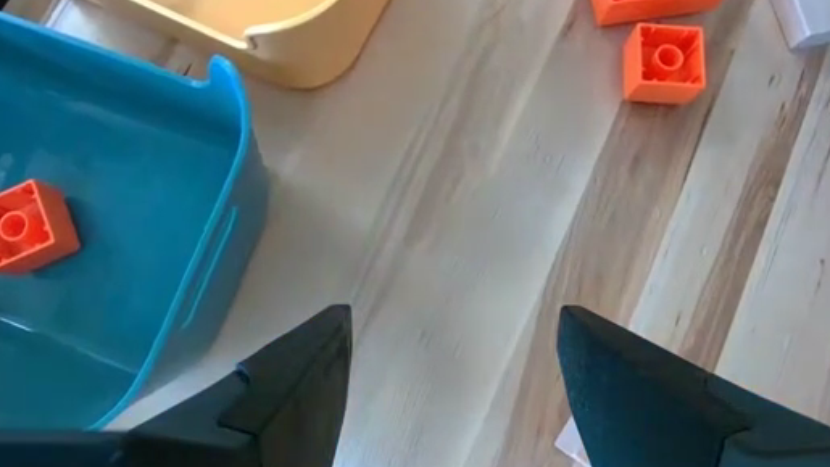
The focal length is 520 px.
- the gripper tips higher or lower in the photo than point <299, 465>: higher
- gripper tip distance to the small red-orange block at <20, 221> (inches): 9.1
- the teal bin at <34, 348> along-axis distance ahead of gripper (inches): 4.3
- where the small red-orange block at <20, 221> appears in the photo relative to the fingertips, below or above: above
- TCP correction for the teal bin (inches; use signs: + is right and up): -7.3, -2.8
